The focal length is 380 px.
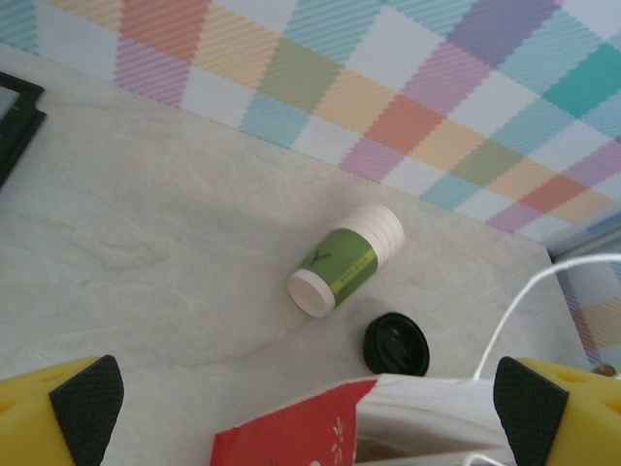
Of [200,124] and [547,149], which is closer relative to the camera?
[200,124]

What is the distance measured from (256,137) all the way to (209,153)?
0.300 feet

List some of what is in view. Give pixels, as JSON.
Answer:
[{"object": "gift bag", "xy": [320, 432]}]

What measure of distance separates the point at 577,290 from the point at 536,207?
25.7cm

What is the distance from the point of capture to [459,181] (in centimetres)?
67.2

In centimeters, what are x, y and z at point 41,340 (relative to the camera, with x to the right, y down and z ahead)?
(-23.6, 9.5, 33.7)

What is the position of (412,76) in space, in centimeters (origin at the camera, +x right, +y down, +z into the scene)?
(14.2, -20.8, 49.9)

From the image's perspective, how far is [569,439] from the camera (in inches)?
2.74

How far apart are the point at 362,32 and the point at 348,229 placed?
237mm

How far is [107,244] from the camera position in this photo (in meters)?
0.405

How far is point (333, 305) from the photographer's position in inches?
17.50

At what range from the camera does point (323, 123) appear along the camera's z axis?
56.8cm

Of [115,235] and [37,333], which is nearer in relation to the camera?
[37,333]

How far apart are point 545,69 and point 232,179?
0.436 meters

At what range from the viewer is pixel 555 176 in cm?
66.0

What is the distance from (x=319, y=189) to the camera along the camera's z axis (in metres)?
0.597

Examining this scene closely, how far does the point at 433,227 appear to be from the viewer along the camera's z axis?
2.256ft
